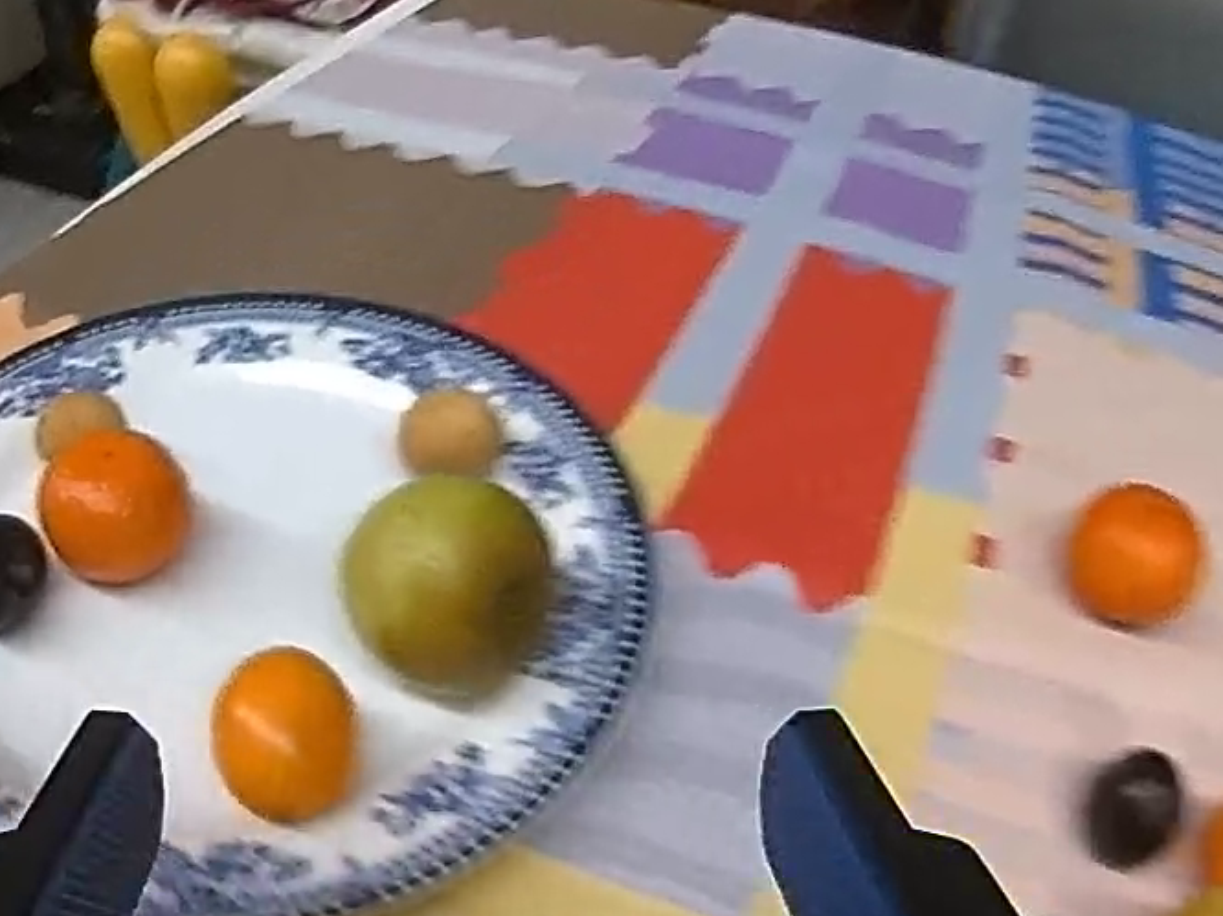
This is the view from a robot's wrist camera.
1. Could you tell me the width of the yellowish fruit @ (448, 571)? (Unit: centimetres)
about 4.7 cm
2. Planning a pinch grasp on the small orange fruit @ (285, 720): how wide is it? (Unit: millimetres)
about 30 mm
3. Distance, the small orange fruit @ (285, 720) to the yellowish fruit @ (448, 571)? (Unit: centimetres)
about 4.6 cm
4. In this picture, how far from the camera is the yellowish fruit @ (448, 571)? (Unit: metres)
about 0.235 m
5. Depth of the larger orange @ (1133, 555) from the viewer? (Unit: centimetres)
about 25.7 cm
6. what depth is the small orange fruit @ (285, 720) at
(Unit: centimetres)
about 22.2 cm
